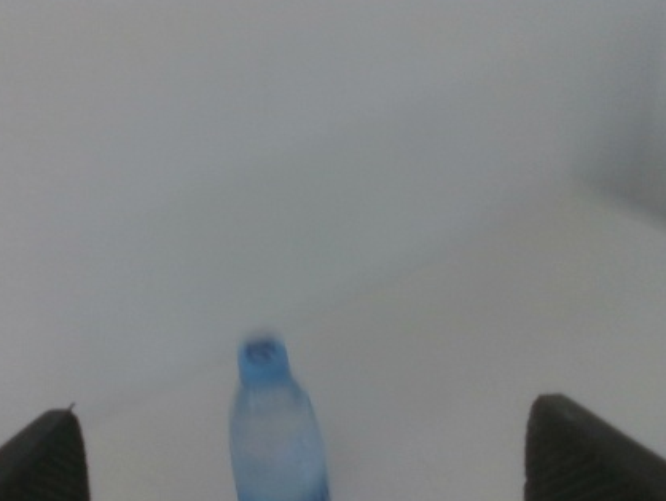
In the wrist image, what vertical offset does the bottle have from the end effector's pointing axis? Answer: Down: 0.207m
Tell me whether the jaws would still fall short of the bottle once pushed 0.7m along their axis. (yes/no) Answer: No
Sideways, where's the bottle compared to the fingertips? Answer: Left: 0.008m
